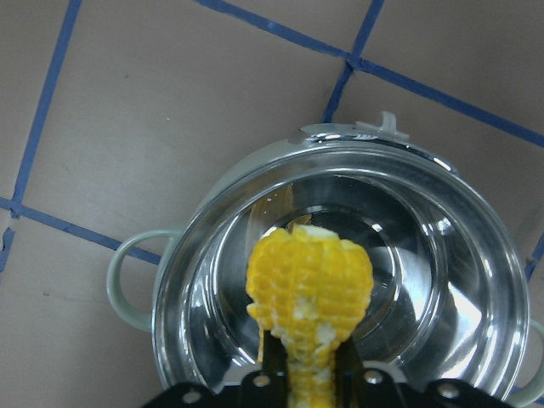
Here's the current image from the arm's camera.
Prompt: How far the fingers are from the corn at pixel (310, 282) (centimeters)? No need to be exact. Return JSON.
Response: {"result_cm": 4}

